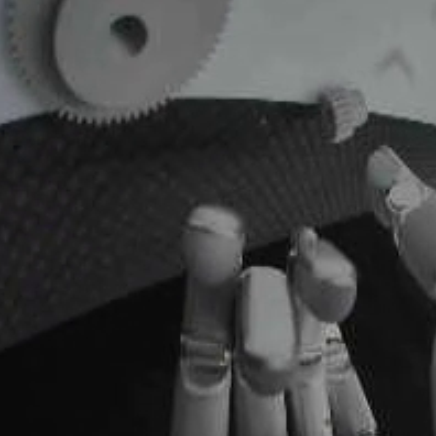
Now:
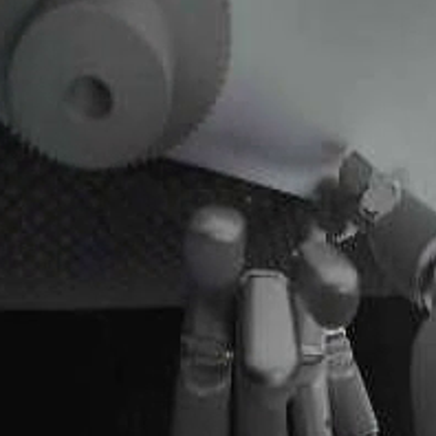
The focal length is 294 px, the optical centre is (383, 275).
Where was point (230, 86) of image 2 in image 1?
[231, 13]
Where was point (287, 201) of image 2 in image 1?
[296, 113]
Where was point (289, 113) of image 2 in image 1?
[287, 23]
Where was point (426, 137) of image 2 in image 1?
[414, 14]
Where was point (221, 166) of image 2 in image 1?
[235, 95]
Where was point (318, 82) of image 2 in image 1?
out of view
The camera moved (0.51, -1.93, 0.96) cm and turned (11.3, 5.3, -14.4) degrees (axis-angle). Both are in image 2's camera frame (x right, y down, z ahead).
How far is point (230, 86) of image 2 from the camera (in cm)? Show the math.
In image 1: (231, 13)
Lens distortion: too large to triangulate
Depth ≈ 7.2 cm
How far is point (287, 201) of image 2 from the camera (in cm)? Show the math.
In image 1: (296, 113)
Lens distortion: too large to triangulate
Depth ≈ 14.2 cm
